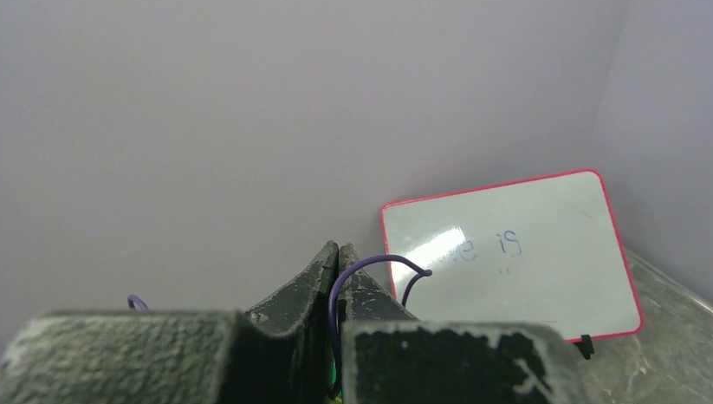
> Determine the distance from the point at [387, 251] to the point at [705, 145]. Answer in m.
Around 0.592 m
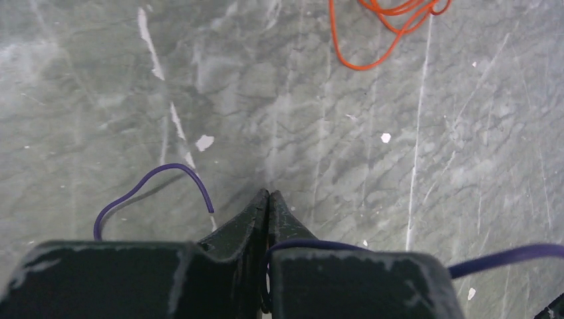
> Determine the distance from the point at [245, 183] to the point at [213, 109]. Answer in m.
Around 0.040 m
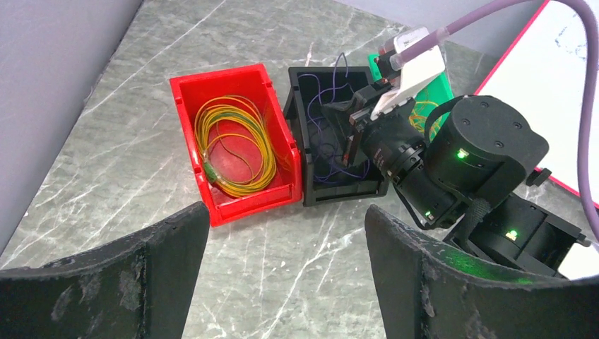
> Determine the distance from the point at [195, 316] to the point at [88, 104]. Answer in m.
Around 0.315 m
